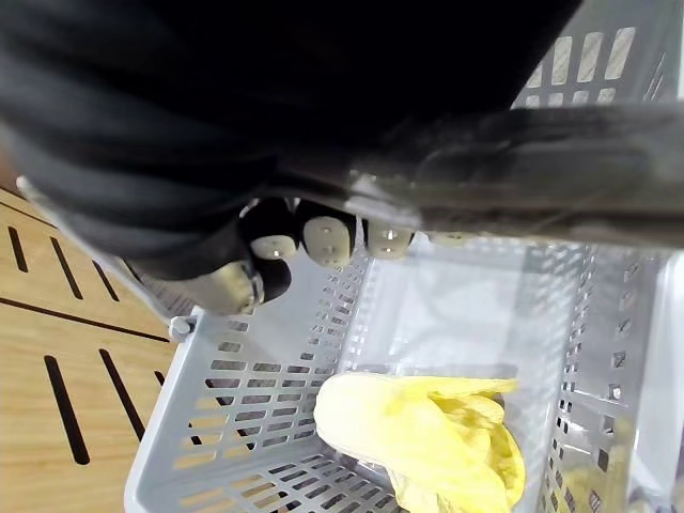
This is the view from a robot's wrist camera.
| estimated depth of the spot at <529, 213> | 58 mm |
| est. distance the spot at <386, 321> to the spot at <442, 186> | 329 mm |
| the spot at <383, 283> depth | 393 mm |
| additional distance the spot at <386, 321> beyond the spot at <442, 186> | 317 mm |
